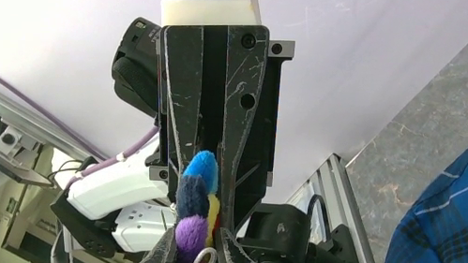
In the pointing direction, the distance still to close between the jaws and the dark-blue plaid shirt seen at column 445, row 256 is 90 millimeters.
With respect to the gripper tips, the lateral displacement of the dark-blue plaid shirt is 235 millimeters right.
